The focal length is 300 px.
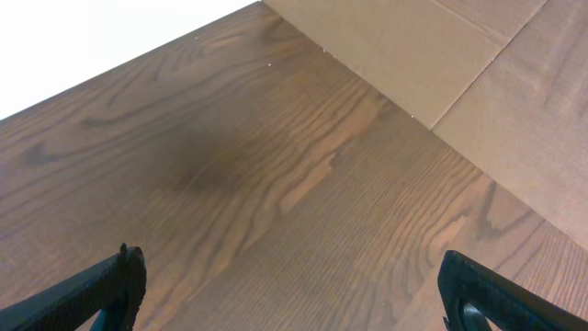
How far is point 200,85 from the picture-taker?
1.536 ft

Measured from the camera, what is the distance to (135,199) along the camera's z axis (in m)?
0.37

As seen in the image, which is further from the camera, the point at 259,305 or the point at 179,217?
the point at 179,217

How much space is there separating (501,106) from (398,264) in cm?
24.6

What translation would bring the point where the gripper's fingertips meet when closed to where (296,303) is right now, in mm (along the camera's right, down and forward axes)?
(6, 122, 239)

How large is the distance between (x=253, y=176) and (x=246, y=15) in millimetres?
346

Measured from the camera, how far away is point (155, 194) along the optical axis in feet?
1.23

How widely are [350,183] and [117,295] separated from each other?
1.190 ft

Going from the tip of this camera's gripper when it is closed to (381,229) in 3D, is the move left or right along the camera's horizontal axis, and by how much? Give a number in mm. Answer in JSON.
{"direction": "right", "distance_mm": 119}

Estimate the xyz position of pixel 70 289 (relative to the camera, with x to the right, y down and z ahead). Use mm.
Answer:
(-50, 28, 67)

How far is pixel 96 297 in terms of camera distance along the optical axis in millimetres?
73

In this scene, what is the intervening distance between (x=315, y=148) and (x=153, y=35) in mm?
320

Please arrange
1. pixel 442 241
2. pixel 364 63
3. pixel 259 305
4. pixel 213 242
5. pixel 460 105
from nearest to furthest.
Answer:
pixel 259 305 → pixel 213 242 → pixel 442 241 → pixel 460 105 → pixel 364 63

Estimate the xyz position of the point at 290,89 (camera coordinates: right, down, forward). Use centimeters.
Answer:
(-0.1, -12.2, 49.0)

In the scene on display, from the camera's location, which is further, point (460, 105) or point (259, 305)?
point (460, 105)

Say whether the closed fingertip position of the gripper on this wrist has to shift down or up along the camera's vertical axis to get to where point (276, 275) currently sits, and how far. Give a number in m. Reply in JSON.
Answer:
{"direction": "down", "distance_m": 0.094}

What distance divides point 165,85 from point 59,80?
141 millimetres

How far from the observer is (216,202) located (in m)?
0.38

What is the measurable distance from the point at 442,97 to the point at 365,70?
5.34 inches

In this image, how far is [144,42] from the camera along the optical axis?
47.5cm

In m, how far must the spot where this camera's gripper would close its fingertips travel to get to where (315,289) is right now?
0.27

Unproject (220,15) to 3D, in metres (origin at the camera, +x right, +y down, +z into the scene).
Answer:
(-0.131, -0.274, 0.546)

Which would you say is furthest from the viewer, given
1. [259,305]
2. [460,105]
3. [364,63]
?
[364,63]

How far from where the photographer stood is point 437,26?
38.3 centimetres

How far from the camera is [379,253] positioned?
376 millimetres

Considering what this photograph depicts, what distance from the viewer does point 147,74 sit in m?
0.47
